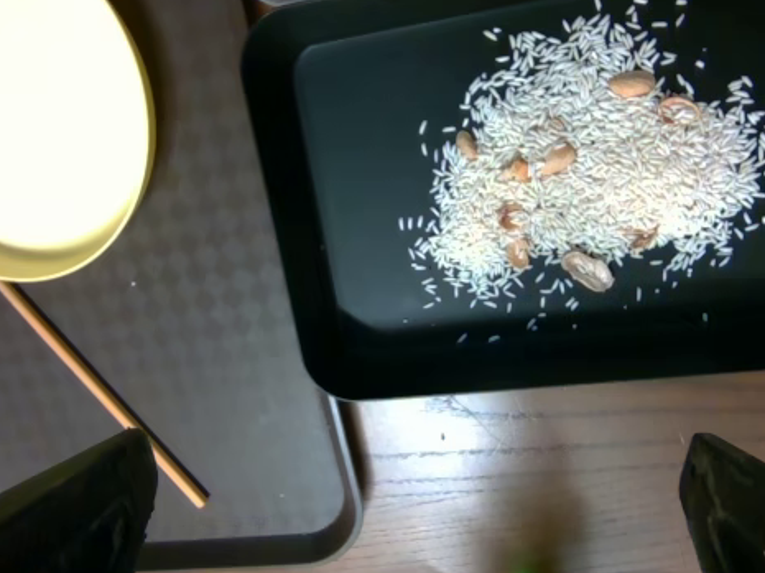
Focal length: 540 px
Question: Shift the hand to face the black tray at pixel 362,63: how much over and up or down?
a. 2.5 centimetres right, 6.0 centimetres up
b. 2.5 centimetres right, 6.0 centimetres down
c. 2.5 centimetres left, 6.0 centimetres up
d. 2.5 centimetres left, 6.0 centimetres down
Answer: c. 2.5 centimetres left, 6.0 centimetres up

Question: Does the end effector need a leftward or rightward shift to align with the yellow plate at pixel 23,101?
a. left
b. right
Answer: a. left

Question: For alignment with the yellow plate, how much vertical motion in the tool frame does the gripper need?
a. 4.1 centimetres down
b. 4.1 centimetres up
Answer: b. 4.1 centimetres up

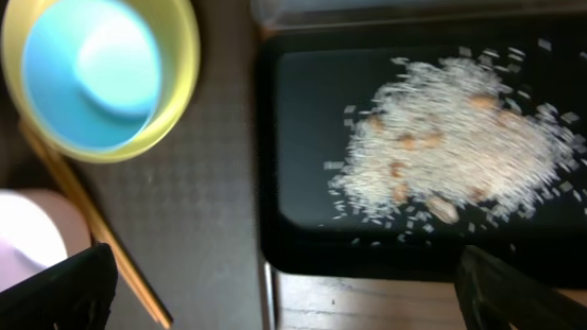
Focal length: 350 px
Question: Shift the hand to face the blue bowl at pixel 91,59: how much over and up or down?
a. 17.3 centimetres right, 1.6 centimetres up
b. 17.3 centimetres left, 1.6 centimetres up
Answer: b. 17.3 centimetres left, 1.6 centimetres up

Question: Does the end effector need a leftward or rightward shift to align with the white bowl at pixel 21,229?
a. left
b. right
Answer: a. left

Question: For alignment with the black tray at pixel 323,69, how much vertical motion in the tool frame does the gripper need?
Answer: 1.3 centimetres up

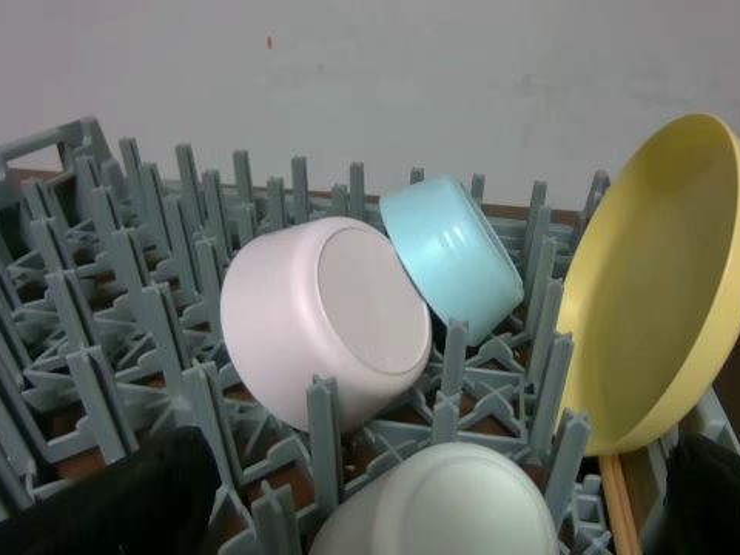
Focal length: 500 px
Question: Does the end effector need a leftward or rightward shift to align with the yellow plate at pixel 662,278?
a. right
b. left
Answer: a. right

